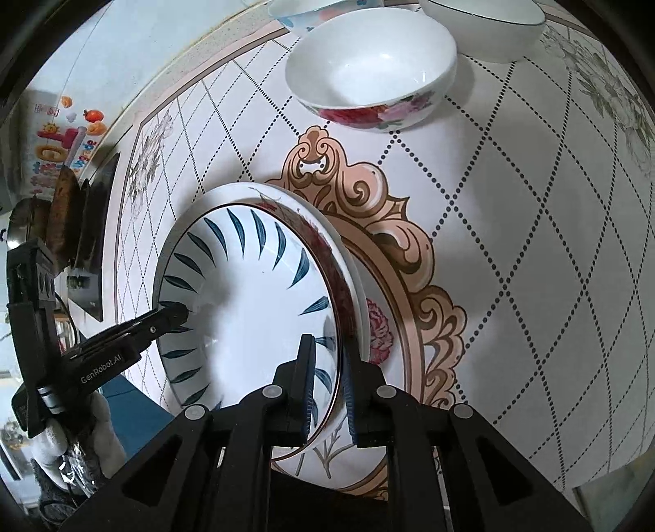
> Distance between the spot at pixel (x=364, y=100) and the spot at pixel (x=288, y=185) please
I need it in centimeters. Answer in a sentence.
The direct distance between the spot at pixel (x=364, y=100) and the spot at pixel (x=288, y=185) works out to 9.2 cm.
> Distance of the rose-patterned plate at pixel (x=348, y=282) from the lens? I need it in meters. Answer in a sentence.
The distance between the lens and the rose-patterned plate at pixel (x=348, y=282) is 0.116 m.
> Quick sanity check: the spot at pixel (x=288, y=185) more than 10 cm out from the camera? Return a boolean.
true
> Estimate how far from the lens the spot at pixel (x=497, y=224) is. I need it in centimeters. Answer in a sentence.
The spot at pixel (x=497, y=224) is at a depth of 12.5 cm.
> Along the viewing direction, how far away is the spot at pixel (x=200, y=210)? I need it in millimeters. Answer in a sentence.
In camera coordinates, the spot at pixel (x=200, y=210) has a depth of 155 mm.
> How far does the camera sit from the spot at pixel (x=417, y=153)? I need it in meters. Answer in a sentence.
The range from the camera to the spot at pixel (x=417, y=153) is 0.145 m.
